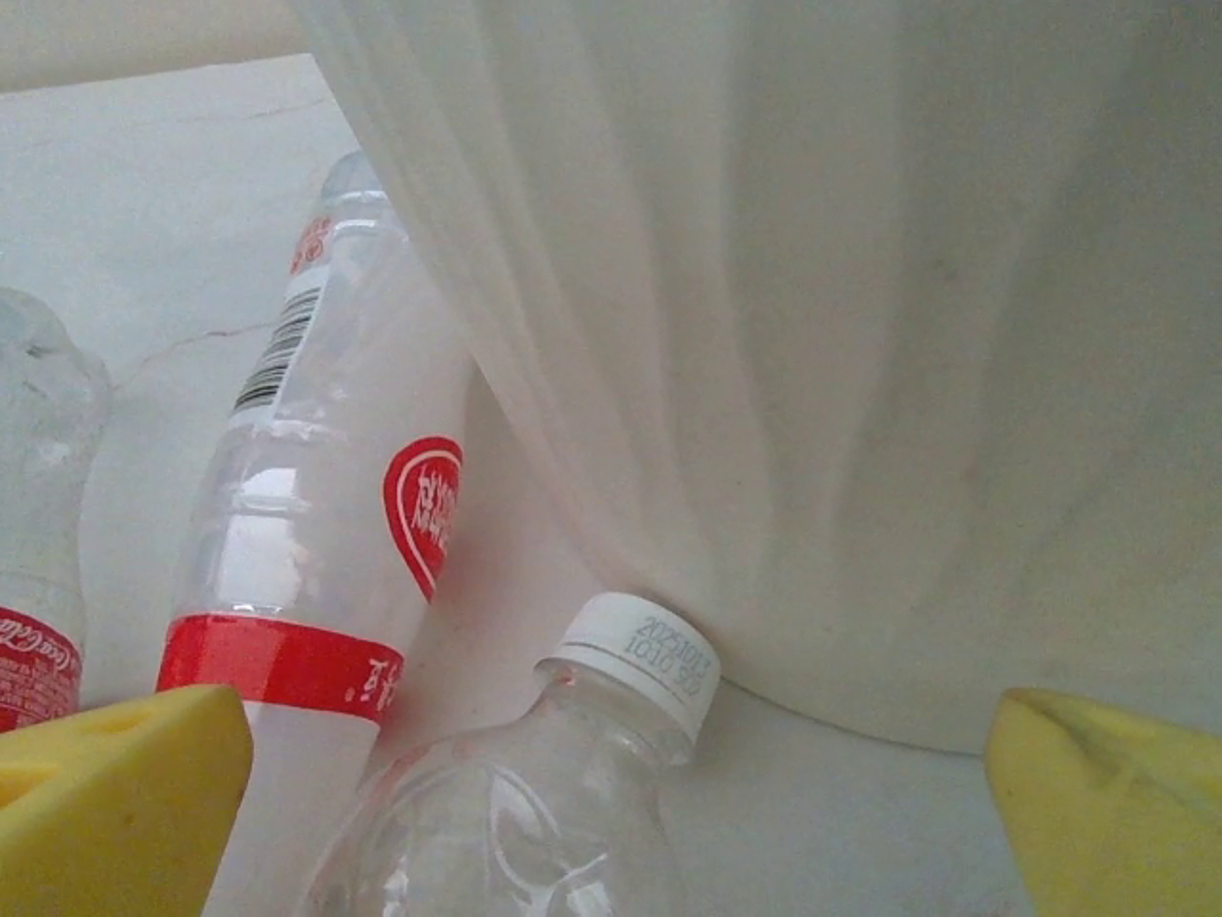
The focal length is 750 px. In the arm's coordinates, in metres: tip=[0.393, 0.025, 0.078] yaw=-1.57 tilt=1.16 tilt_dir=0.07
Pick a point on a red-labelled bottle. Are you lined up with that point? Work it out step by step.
Red-labelled bottle: at (325, 554)
Spot straight below the gripper: (650, 801)
Offset right in the picture ~ -0.059 m
Offset up in the picture ~ 0.043 m
Picture right, in the arm's axes = (cos(yaw), sin(yaw)) = (cos(-1.57), sin(-1.57)) = (0.001, -1.000)
Picture up, in the arm's axes = (-sin(yaw), cos(yaw)) = (1.000, 0.001)
Move = offset right * picture right + offset up * picture up = -0.059 * (0.001, -1.000) + 0.043 * (1.000, 0.001) = (0.043, 0.059) m
New position = tip + move = (0.393, 0.025) + (0.043, 0.059) = (0.436, 0.084) m
Distance to move = sqrt(0.043**2 + 0.059**2) = 0.073 m
Lined up (within 0.02 m)? 0.073 >= 0.02, so no
